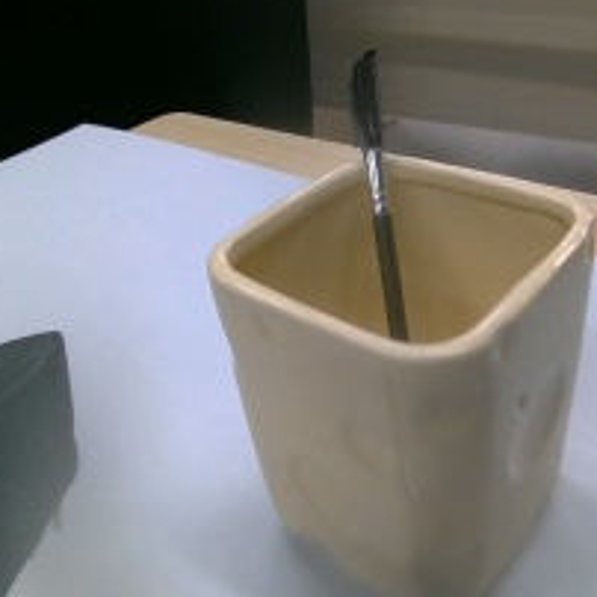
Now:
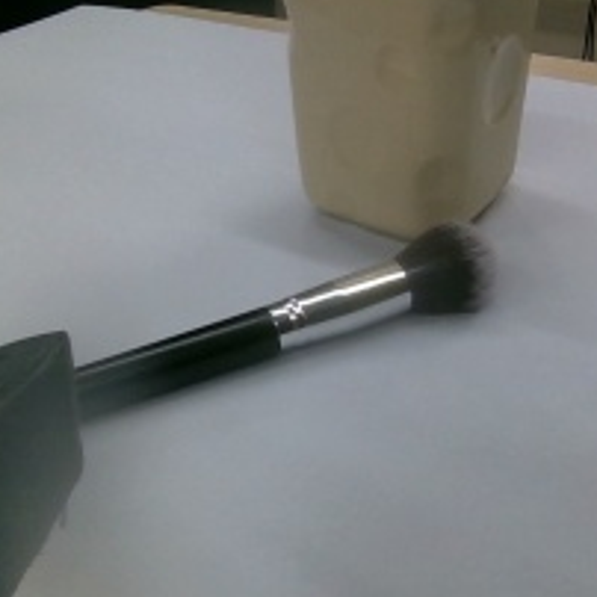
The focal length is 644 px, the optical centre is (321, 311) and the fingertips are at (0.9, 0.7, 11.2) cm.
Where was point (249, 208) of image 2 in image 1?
[213, 501]
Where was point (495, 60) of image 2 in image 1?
[526, 410]
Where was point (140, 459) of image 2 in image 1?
out of view
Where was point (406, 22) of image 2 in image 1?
[379, 402]
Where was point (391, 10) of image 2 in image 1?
[356, 383]
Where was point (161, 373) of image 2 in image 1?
out of view
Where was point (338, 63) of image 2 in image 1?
[294, 409]
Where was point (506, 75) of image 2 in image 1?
[545, 407]
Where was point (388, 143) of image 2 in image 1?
[368, 517]
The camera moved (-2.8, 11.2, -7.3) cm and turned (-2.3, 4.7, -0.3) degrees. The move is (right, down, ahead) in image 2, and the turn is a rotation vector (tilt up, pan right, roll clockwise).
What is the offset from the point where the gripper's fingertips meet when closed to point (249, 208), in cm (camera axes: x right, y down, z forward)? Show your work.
In image 1: (213, 501)
Lens distortion: small
Corrected for the turn = (213, 501) rotated by (2.3, -4.7, 0.3) degrees = (158, 476)
Parallax in y = 476 − 208 = 268 px
Pixels from centre = 476 − 311 = 165 px
Depth = (focal length × move down − pixels from centre × move ahead) / parallax = (644 × 11.2 − 165 × (-7.3)) / 268 = (7212.8 − (-1204.5)) / 268 = 8417.3 / 268 = 31.4 cm
Right of the camera = (x − centre x) × depth / focal length = (249 − 321) × 31.4 / 644 = -3.5 cm
Down from the camera = (y − centre y) × depth / focal length = (208 − 311) × 31.4 / 644 = -5.0 cm
Offset = (right, down, depth) − fingertips = (-3.5, -5.0, 31.4) − (0.9, 0.7, 11.2) = (-4.4, -5.7, 20.2) cm
Would the fingertips close on that exact spot? no
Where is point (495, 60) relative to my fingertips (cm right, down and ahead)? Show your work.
In image 1: (526, 410)
Lens distortion: small
Corrected for the turn = (526, 410) rotated by (2.3, -4.7, 0.3) degrees = (468, 383)
Parallax in y = 383 − 60 = 323 px
Pixels from centre = 383 − 311 = 72 px
Depth = (focal length × move down − pixels from centre × move ahead) / parallax = (644 × 11.2 − 72 × (-7.3)) / 323 = (7212.8 − (-525.6)) / 323 = 7738.4 / 323 = 24.0 cm
Right of the camera = (x − centre x) × depth / focal length = (495 − 321) × 24.0 / 644 = 6.5 cm
Down from the camera = (y − centre y) × depth / focal length = (60 − 311) × 24.0 / 644 = -9.4 cm
Offset = (right, down, depth) − fingertips = (6.5, -9.4, 24.0) − (0.9, 0.7, 11.2) = (5.6, -10.1, 12.8) cm
Would the fingertips close on that exact spot? no
